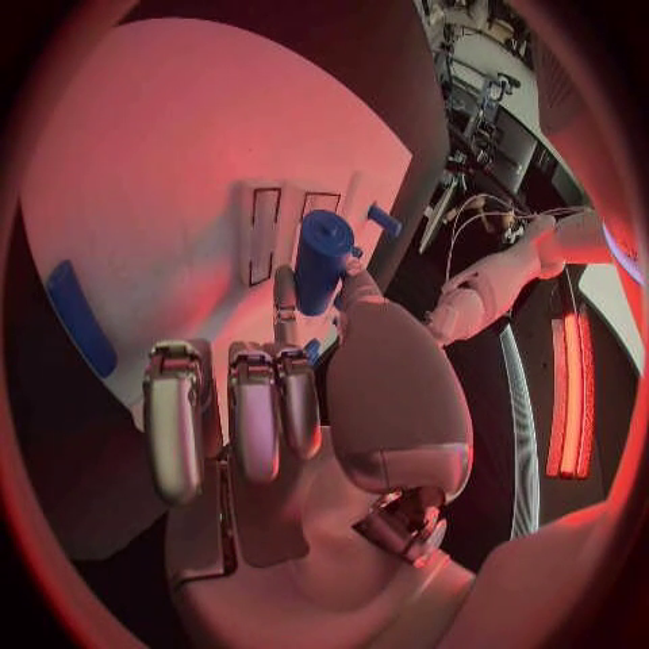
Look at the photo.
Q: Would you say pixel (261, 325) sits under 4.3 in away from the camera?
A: No.
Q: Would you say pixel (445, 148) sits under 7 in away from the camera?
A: No.
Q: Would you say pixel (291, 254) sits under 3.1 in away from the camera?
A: No.
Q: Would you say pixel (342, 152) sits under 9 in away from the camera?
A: Yes.
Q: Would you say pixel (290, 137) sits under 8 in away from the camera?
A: Yes.
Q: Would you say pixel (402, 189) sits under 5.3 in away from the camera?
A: No.
